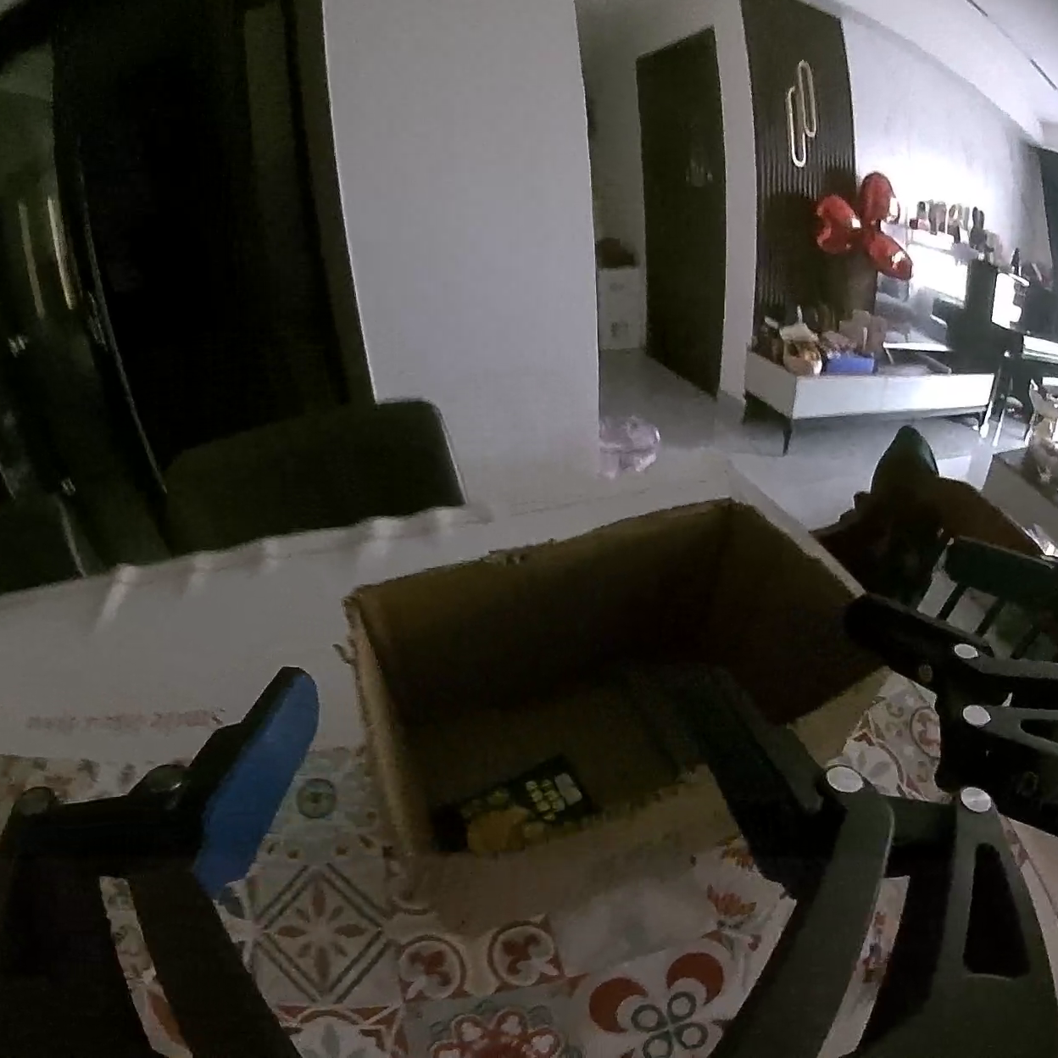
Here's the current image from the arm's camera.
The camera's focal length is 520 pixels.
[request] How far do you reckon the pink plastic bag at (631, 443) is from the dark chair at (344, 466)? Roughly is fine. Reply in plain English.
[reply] Estimated: 133 cm.
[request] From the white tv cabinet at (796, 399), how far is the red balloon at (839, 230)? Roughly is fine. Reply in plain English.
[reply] It comes to 90 cm.
